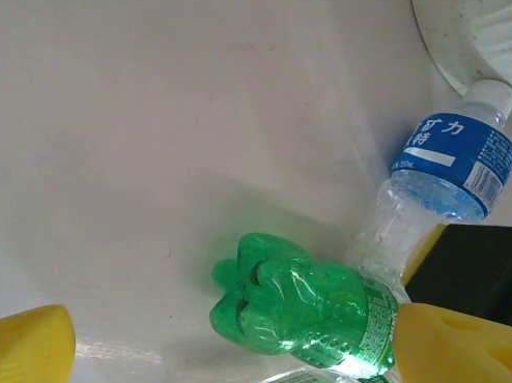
the green bottle distance (gripper tips) ... 0.126 meters.
the blue label left/right of gripper ... Right.
fingers to the blue label forward along the approach axis ... 0.158 meters.
